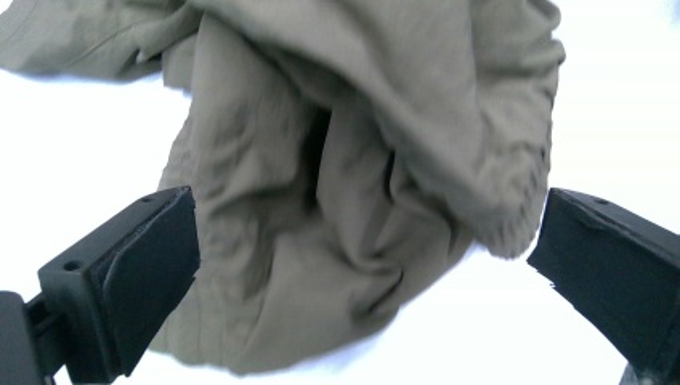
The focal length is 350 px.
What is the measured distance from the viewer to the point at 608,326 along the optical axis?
2.83 inches

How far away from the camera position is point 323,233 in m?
0.16

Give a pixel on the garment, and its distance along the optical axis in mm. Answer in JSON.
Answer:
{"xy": [353, 175], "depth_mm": 142}

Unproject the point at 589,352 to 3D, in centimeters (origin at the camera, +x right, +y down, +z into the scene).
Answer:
(11.8, 7.6, 16.4)

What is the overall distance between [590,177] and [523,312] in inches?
3.23

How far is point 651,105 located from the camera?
0.20 meters

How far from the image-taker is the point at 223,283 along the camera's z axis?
0.14 meters

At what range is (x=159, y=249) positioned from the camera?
75 mm

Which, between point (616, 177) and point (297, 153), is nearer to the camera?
point (297, 153)

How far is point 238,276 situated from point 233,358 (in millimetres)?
37

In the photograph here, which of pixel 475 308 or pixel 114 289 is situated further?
pixel 475 308

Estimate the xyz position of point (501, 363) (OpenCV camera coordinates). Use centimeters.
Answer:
(7.6, 8.1, 16.3)

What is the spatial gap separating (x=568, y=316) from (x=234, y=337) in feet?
0.51

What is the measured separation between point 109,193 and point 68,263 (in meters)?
0.15

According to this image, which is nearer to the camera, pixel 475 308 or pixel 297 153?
pixel 297 153

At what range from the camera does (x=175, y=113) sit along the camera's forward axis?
0.20 m

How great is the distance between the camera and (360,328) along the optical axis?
15.0 centimetres

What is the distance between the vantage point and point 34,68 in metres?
0.20
